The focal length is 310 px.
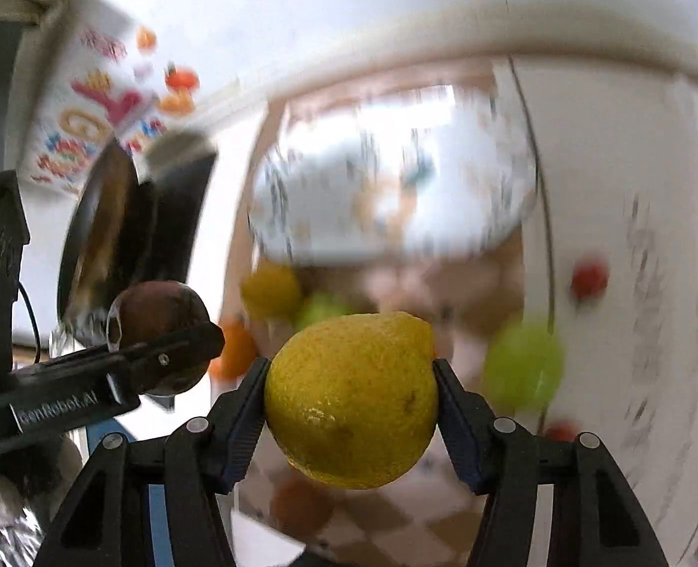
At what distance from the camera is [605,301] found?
168 mm

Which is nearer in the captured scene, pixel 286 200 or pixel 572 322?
pixel 572 322

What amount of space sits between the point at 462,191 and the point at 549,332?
0.129m

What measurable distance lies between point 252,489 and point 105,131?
0.681 m

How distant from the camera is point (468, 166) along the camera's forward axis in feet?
0.757

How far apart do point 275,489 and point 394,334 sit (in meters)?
0.268

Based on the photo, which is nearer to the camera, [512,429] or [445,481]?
[512,429]

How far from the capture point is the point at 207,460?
0.062m

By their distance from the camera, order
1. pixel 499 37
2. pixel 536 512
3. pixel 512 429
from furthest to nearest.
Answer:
pixel 499 37 → pixel 536 512 → pixel 512 429

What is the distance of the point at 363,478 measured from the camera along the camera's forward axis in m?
0.082

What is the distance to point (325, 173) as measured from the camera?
0.296m

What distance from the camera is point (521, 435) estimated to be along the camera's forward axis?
0.063 metres

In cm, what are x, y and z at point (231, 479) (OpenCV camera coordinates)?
(-2.9, 4.8, 6.1)

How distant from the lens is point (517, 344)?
0.159 metres

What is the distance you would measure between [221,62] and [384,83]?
0.749ft

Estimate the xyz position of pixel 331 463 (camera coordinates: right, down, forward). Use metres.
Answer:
(-0.005, 0.053, 0.081)

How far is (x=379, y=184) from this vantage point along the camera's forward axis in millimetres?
266
